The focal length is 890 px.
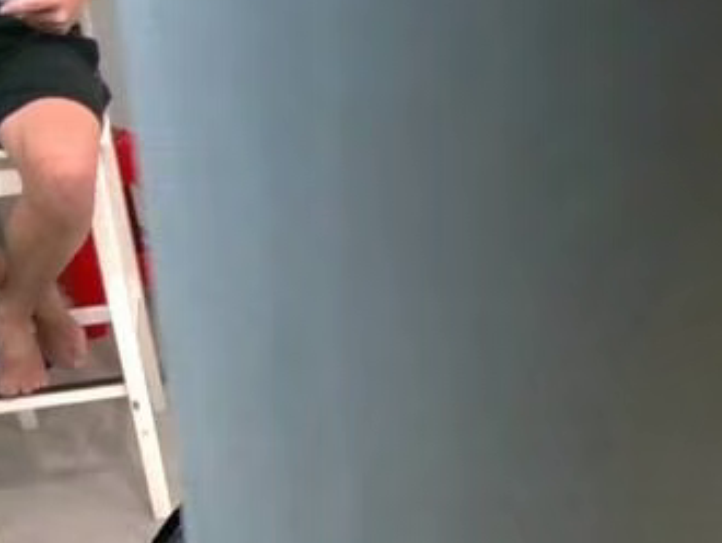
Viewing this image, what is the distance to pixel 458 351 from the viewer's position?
0.044 m

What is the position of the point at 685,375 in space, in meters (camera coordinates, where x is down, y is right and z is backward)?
(0.005, 0.016, -0.043)

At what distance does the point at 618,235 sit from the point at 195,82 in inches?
0.86

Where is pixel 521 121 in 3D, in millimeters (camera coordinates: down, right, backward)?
(-7, 7, -41)

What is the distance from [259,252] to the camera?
4.6cm

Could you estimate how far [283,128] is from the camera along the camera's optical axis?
43 mm

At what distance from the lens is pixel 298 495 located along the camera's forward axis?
1.98 inches

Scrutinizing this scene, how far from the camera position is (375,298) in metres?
0.045

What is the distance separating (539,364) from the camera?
0.144 ft

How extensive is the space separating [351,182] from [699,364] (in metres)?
0.019

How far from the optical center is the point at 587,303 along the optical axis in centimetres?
4.2

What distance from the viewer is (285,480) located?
50mm

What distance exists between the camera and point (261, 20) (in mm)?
42

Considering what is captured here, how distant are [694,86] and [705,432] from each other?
0.67 inches

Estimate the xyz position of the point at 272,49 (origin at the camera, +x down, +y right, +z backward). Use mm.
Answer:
(-10, -4, -43)
